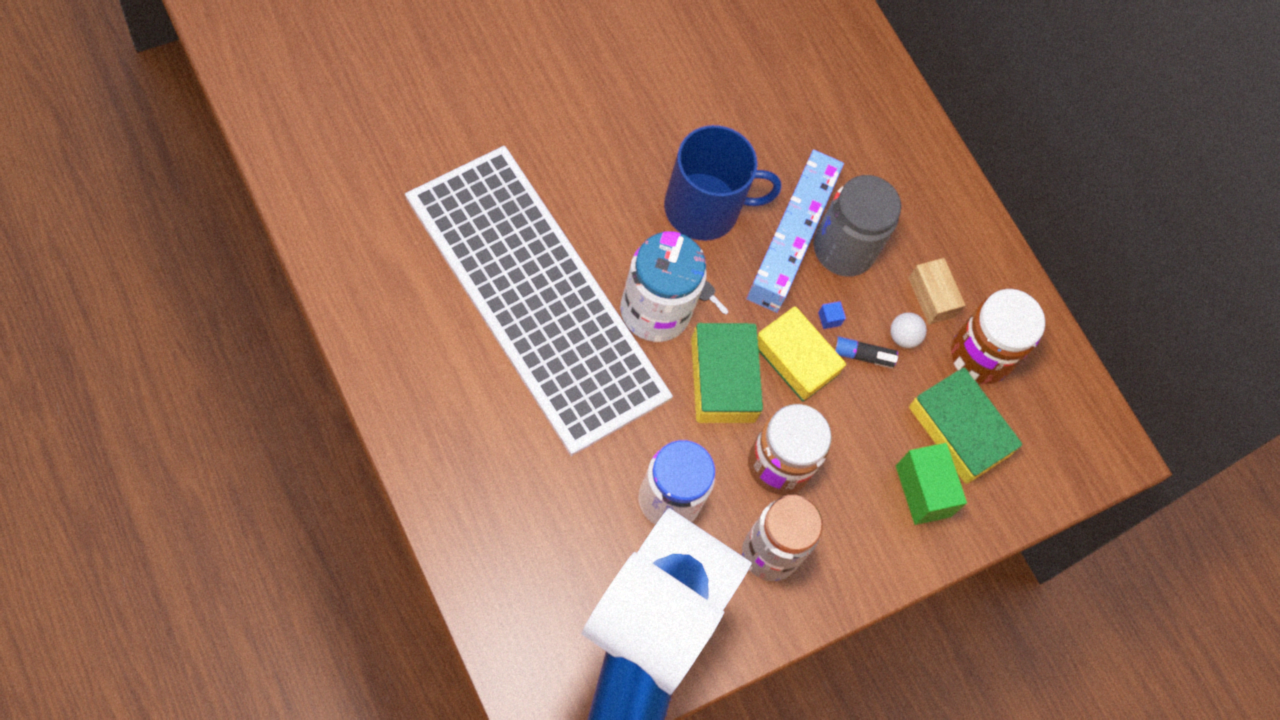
quick q: the keyboard at (538, 300) under 3 meters from the cam? Answer in JSON.
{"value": true}
Judging from the image, how far is the jar at (663, 286) from the keyboard at (538, 300)? [m] Answer in JSON.
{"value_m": 0.17}
Guess how far the block at (930, 483) is from the lens. [m] Answer in JSON.
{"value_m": 1.57}
What's the range from the camera to the jar at (663, 286)? [m] Answer in JSON.
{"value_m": 1.54}
